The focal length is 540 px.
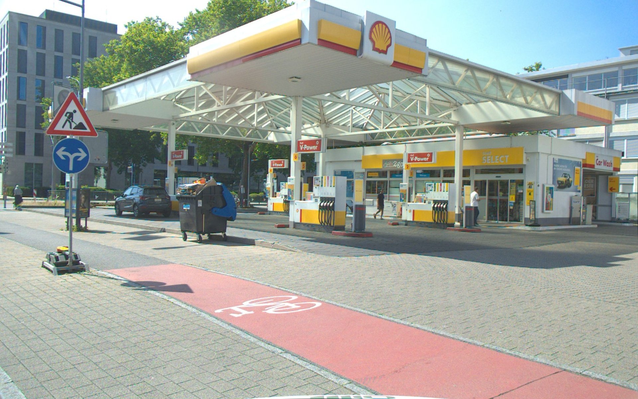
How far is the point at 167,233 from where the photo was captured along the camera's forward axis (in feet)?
54.6

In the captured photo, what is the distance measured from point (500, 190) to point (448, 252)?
20.6 meters

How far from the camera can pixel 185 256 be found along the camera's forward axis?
11467 millimetres

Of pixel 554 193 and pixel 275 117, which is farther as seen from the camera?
pixel 275 117

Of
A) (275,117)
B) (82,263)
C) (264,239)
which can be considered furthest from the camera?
(275,117)

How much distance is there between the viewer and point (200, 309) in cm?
669

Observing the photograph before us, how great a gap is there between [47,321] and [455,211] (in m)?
24.4

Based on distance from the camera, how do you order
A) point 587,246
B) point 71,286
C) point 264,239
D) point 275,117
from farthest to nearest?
point 275,117 → point 587,246 → point 264,239 → point 71,286

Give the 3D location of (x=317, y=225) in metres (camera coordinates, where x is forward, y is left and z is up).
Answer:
(19.84, 0.26, -1.02)

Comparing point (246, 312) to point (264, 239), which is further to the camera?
point (264, 239)

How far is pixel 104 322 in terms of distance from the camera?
20.0ft

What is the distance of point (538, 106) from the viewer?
23.0m

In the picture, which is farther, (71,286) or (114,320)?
(71,286)

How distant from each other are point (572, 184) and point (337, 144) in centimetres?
1744

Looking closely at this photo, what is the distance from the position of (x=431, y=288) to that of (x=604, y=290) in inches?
102

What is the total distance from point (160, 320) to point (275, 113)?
1224 inches

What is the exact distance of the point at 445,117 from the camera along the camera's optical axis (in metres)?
33.3

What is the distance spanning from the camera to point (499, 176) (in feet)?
90.6

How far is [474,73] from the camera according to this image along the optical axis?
19.8 m

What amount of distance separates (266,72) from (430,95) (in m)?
13.5

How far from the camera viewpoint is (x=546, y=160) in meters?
26.8

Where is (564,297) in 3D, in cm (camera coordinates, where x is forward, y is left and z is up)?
(731, -327, -131)

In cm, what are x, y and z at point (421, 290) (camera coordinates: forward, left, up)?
(779, -141, -130)
